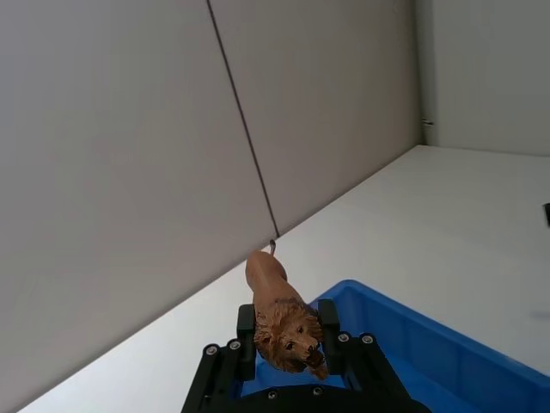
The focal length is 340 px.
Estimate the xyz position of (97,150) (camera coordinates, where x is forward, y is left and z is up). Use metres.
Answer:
(0.384, 0.204, 0.059)

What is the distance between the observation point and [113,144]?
0.393 meters

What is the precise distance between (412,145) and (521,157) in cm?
21.7

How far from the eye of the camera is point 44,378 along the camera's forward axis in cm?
39.5

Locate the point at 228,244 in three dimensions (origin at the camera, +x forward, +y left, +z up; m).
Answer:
(0.521, 0.074, -0.067)

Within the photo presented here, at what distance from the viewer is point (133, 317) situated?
1.474ft

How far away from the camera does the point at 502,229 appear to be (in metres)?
0.451

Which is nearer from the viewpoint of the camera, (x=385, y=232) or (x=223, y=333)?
(x=223, y=333)

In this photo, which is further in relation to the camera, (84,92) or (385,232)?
(385,232)

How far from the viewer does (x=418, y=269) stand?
42.6 cm

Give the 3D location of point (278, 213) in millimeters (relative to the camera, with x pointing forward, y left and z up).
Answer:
(571, -3, -21)

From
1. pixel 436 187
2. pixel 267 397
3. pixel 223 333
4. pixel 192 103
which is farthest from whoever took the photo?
pixel 436 187

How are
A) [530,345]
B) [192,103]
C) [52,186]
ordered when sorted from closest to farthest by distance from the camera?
1. [530,345]
2. [52,186]
3. [192,103]

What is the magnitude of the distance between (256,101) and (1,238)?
13.83 inches

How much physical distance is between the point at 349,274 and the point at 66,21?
433 millimetres

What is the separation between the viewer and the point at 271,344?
0.155 m

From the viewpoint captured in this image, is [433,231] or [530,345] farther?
[433,231]

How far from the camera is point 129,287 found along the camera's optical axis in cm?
43.9

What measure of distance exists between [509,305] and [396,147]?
453 millimetres

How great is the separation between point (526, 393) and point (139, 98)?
448 millimetres

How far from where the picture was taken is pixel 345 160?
647 mm

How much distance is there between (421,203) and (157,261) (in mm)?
419

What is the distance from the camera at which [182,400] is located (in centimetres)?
34.4
